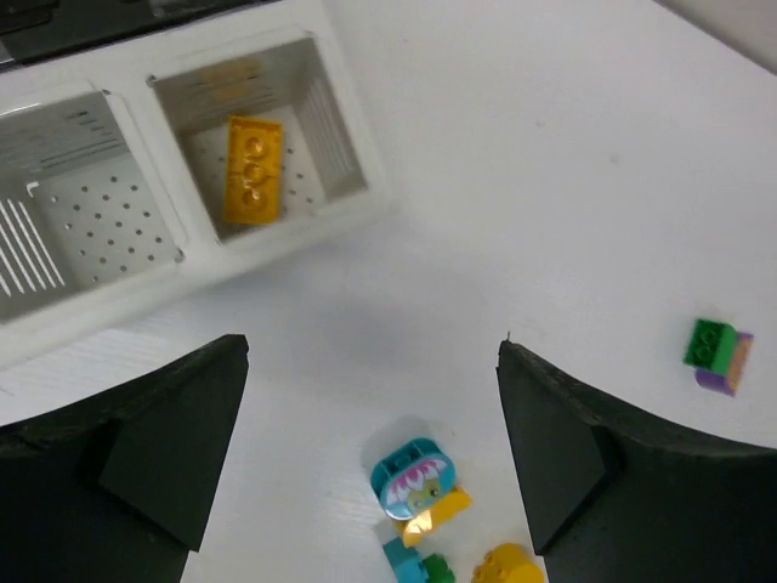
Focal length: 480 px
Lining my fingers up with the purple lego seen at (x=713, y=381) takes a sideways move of 12.5 inches right.
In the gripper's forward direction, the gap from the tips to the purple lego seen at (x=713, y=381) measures 5.7 inches.
